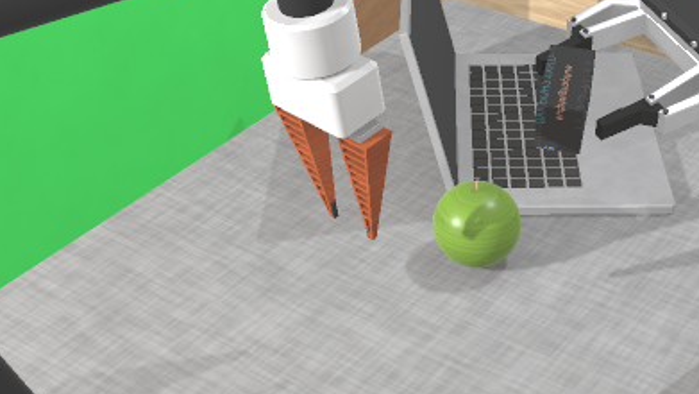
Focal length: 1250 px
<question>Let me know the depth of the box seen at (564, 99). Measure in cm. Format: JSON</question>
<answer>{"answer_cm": 84.3}</answer>
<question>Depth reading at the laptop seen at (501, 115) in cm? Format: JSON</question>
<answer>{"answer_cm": 140.4}</answer>
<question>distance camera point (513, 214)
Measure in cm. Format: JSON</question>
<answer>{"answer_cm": 116.6}</answer>
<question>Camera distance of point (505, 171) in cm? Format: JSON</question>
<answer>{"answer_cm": 131.0}</answer>
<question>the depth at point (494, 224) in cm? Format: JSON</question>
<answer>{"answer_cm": 115.0}</answer>
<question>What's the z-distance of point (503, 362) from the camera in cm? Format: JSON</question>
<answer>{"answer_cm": 108.7}</answer>
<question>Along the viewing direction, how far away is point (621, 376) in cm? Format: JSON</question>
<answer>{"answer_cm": 106.4}</answer>
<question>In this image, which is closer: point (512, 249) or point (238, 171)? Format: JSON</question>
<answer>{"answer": "point (512, 249)"}</answer>
